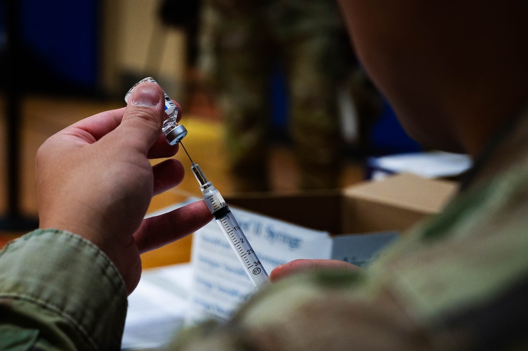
Tell me the distance between the syringe near (x=230, y=227) and the surface at (x=231, y=297). In metres, please. Answer: Around 0.149 metres.
Checking: how far is the surface at (x=176, y=173) from the surface at (x=447, y=14)? In metres, please. Answer: Around 0.232 metres.
what depth is the surface at (x=231, y=297) at
In metres, please. Answer: Around 0.684 metres.
In this picture, how far from the camera is the syringe? In metres, please. Answer: Around 0.551 metres.
Depth reading at the surface at (x=176, y=173)? In metres, please. Answer: Around 0.558 metres.
What is the distance between the camera and the surface at (x=218, y=253)? In metres, please. Answer: Around 0.692 metres.
